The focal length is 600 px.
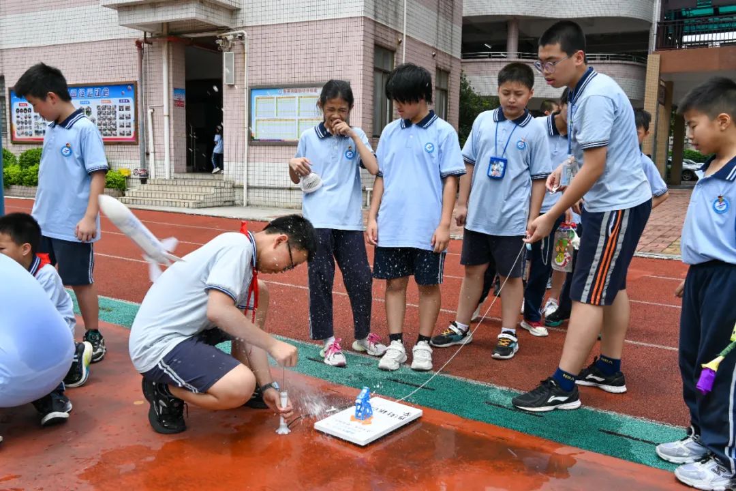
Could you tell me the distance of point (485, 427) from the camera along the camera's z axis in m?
3.16

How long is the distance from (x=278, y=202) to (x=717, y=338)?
1296 cm

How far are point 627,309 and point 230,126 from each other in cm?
1311

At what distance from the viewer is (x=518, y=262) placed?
4.40m

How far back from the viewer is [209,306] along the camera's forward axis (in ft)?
8.86

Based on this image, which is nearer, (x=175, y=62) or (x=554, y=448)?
(x=554, y=448)

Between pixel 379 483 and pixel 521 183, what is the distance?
2.56m

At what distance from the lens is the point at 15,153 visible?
18766 millimetres

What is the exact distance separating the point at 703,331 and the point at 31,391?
3135 mm

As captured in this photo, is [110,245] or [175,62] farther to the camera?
[175,62]

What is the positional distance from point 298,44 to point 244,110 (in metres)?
2.12

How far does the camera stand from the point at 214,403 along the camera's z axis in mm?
2863

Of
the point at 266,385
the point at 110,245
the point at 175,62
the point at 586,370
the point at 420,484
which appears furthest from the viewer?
the point at 175,62

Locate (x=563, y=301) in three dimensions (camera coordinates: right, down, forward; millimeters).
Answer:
(1776, 503, 5465)

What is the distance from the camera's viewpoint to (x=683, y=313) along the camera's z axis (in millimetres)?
2891

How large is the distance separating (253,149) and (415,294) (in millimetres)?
9547

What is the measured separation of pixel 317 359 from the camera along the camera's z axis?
426cm

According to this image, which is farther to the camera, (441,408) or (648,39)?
(648,39)

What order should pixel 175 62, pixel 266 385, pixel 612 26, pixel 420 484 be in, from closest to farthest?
1. pixel 420 484
2. pixel 266 385
3. pixel 175 62
4. pixel 612 26

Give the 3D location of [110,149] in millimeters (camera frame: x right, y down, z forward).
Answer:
(-7347, -2747, 17172)

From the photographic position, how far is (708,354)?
2648 millimetres

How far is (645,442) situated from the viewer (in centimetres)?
306

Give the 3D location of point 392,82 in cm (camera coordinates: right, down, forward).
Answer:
(16, -107, 397)
